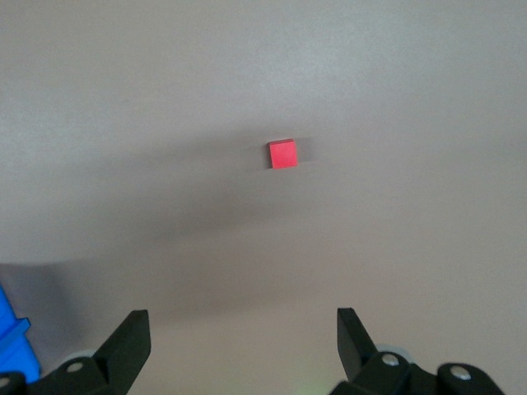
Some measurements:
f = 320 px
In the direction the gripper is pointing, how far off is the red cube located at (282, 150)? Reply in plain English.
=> Projected onto the approach axis, the distance from the fingertips to the red cube located at (282, 150) comes to 29.8 centimetres.
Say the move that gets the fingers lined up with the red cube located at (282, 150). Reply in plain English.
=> The lateral and vertical move bringing the gripper in line with the red cube located at (282, 150) is 3.8 centimetres right and 9.4 centimetres up.
